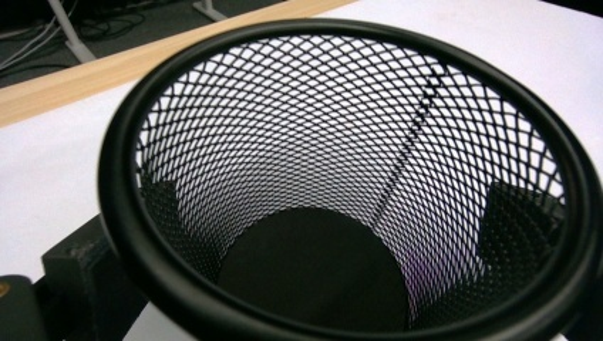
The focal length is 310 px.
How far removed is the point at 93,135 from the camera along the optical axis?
19.8 centimetres

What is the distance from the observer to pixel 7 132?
0.647ft

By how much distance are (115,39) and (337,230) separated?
1.854m

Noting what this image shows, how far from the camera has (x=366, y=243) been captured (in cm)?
15.1

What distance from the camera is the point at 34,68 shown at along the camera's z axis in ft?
4.271

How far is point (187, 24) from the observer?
169.7 cm

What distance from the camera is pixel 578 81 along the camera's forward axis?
258 mm

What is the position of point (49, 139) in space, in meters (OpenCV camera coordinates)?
(-0.160, -0.020, 0.194)

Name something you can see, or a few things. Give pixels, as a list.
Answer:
- mesh cup [340,185]

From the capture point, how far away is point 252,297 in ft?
0.414

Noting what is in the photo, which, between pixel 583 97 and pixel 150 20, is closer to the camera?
pixel 583 97

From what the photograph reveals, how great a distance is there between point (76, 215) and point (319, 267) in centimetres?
12.9

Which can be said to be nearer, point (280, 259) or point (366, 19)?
point (280, 259)

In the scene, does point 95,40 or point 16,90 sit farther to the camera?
point 95,40

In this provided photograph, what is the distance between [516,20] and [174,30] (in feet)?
5.620

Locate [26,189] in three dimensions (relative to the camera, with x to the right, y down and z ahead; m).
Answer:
(-0.152, 0.010, 0.169)

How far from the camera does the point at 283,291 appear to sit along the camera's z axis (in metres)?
0.128

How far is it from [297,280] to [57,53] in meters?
1.800
